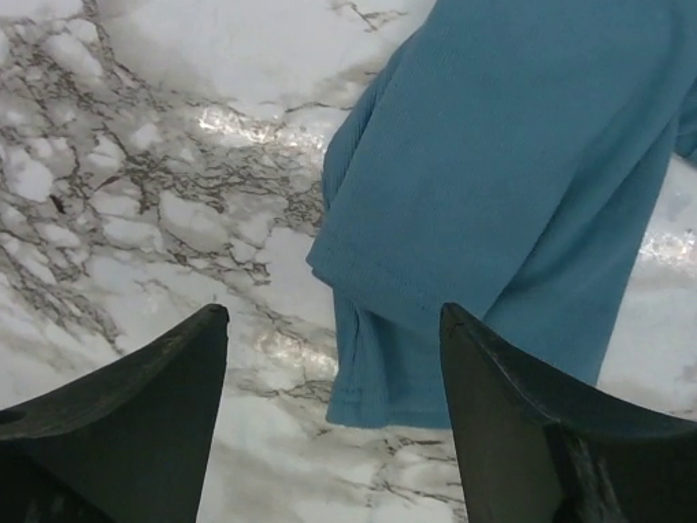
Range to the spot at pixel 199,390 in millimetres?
121 mm.

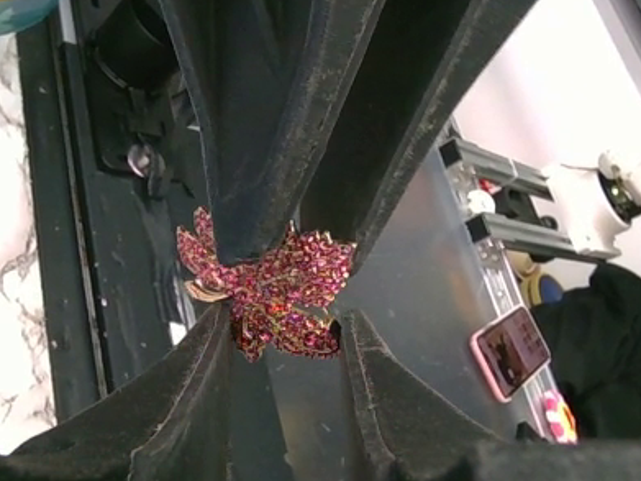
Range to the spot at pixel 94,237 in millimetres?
420 mm.

